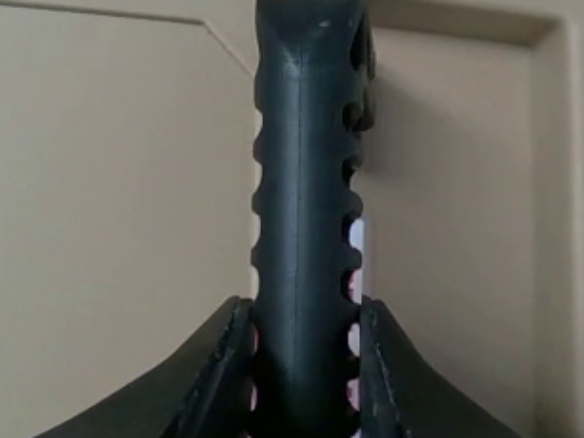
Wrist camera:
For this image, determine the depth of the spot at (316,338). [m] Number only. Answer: 0.122
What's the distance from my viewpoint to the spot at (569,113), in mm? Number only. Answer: 201
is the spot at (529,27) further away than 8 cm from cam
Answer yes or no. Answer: yes
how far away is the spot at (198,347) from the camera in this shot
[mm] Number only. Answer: 114
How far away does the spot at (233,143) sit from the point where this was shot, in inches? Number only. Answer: 6.8
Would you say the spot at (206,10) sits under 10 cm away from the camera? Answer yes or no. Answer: no
